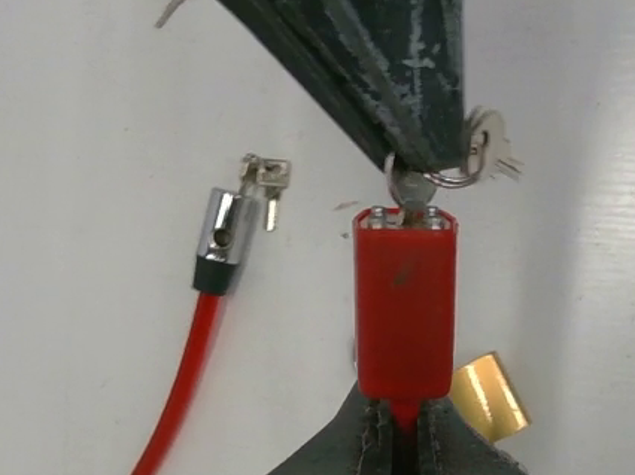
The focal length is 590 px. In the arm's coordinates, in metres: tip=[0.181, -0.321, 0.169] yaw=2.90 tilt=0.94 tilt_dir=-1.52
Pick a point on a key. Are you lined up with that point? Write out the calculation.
Key: at (175, 3)
Where the gripper would land if lowered vertically: (520, 354)
Error right in the image ≈ -0.216 m
Error up in the image ≈ 0.215 m
Image right, in the arm's axes = (cos(yaw), sin(yaw)) = (cos(2.90), sin(2.90)) = (-0.971, 0.239)
Image up, in the arm's axes = (-sin(yaw), cos(yaw)) = (-0.239, -0.971)
Move = error right × image right + error up × image up = -0.216 × (-0.971, 0.239) + 0.215 × (-0.239, -0.971) = (0.158, -0.260) m
Goal = tip + move = (0.181, -0.321) + (0.158, -0.260) = (0.339, -0.581) m
Length of the move = √(0.158² + (-0.260)²) = 0.304 m
Lined up (within 0.02 m)? 0.304 ≥ 0.02, so no
